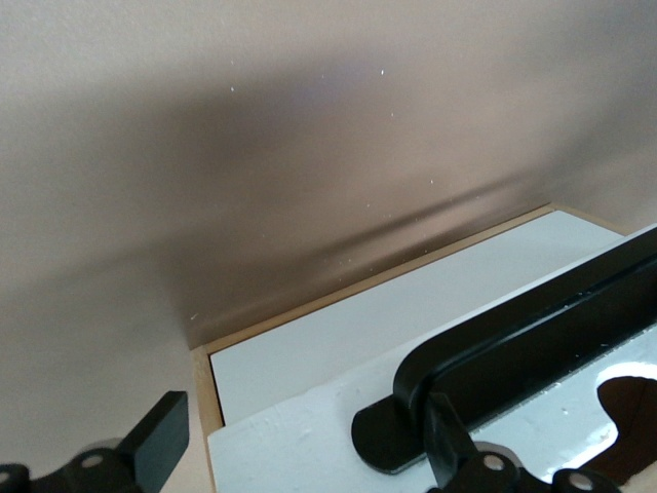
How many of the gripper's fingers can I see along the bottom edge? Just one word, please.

Two

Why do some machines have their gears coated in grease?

Grease reduces friction and wear between the gear teeth as they turn.

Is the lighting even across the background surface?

No, it has soft, dark shadows

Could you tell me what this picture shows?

A close view of a white, wood-edged piece that looks like a drawer, with a long black handle, next to a shadowed grey-brown surface, with black gripper parts at the bottom.

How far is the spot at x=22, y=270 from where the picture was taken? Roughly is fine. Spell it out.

twenty-two centimetres

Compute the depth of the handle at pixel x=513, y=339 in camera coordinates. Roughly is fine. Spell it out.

sixteen centimetres

